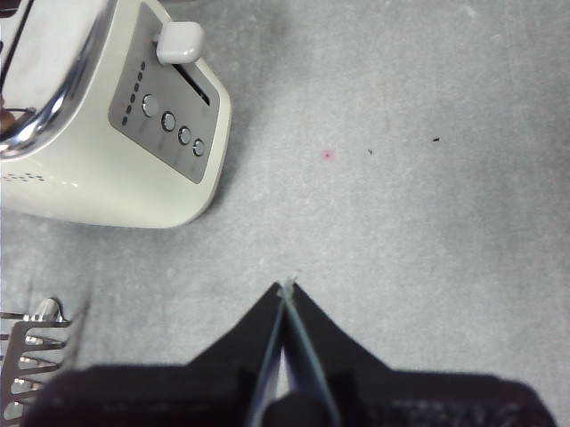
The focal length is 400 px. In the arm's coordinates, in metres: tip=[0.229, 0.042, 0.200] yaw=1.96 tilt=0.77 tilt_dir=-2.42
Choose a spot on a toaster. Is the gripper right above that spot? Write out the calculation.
Toaster: pixel (106, 133)
Going straight down, the gripper lands at: (361, 328)
Error right in the image ≈ -0.118 m
Error up in the image ≈ 0.095 m
Image right, in the arm's axes = (cos(yaw), sin(yaw)) = (cos(1.96), sin(1.96)) = (-0.379, 0.925)
Image up, in the arm's axes = (-sin(yaw), cos(yaw)) = (-0.925, -0.379)
Move = error right * image right + error up * image up = -0.118 * (-0.379, 0.925) + 0.095 * (-0.925, -0.379) = (-0.043, -0.145) m
New position = tip + move = (0.229, 0.042) + (-0.043, -0.145) = (0.186, -0.103) m
Distance to move = sqrt((-0.043)^2 + (-0.145)^2) = 0.151 m
Lined up (within 0.02 m)? 0.151 >= 0.02, so no
